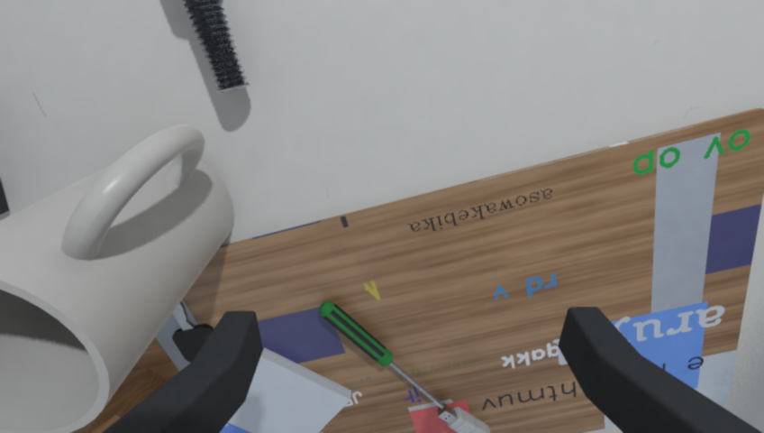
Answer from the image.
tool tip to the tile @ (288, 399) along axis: 9.1 cm.
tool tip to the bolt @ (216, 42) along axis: 9.1 cm.
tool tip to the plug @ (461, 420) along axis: 8.8 cm.
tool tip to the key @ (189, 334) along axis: 9.7 cm.
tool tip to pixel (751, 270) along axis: 10.5 cm.
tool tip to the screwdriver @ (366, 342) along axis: 9.0 cm.
